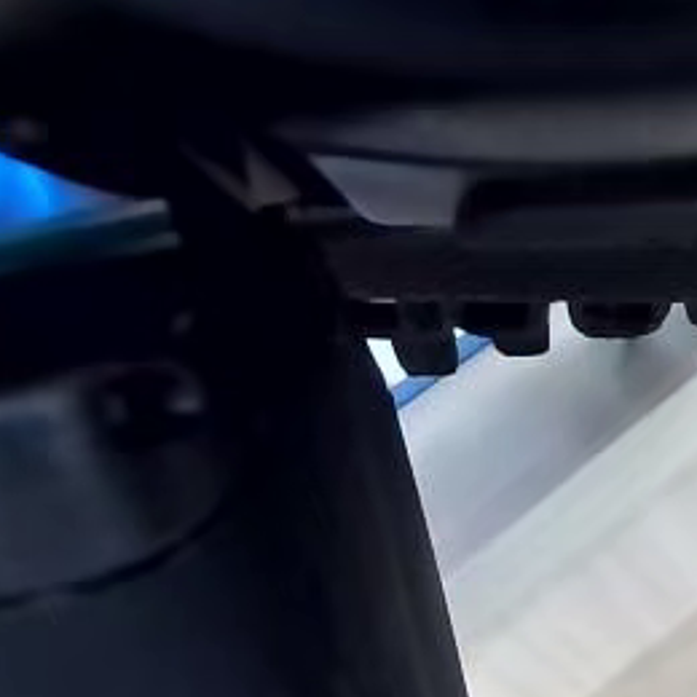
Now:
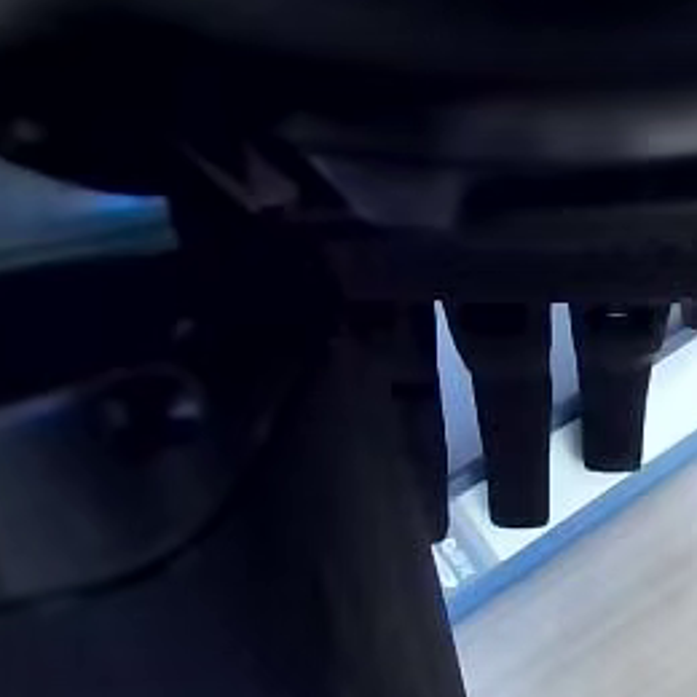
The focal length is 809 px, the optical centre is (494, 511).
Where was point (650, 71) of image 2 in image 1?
on the gripper
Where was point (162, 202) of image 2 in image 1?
on the gripper
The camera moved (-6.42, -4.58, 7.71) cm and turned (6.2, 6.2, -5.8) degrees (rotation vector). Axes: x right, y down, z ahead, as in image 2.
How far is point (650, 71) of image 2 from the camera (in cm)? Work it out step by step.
Same point in image 1: it moves with the camera, so can't triangulate
Estimated depth ≈ 4.4 cm
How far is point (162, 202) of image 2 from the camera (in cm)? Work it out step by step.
Same point in image 1: it moves with the camera, so can't triangulate
Estimated depth ≈ 5.1 cm
